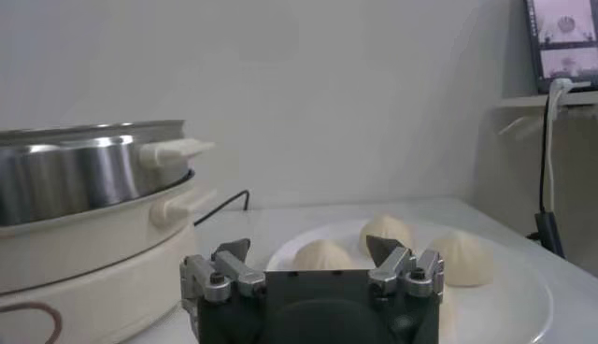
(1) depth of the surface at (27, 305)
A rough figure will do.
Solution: Looks like 0.25 m.
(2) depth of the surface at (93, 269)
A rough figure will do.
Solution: Looks like 0.28 m.
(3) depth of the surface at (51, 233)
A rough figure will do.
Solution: Looks like 0.25 m.
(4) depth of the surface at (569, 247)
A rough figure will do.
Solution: Looks like 0.73 m.
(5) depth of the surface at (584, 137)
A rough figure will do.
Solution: Looks like 0.66 m.
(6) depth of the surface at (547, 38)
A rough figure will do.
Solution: Looks like 0.60 m.
